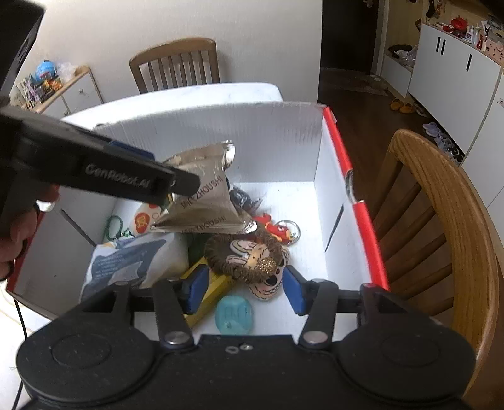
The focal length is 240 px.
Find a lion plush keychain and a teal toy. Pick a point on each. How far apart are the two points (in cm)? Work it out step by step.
Lion plush keychain: pixel (252, 255), depth: about 19.2 cm
Teal toy: pixel (235, 315), depth: about 18.5 cm
Difference in the image plane: about 5.3 cm
Depth difference = 19.2 - 18.5 = 0.7 cm
Total distance = sqrt(difference in the image plane^2 + depth difference^2) = sqrt(5.3^2 + 0.7^2) = 5.3 cm
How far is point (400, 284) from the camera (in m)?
0.84
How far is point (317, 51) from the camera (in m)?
0.96
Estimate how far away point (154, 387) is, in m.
0.04
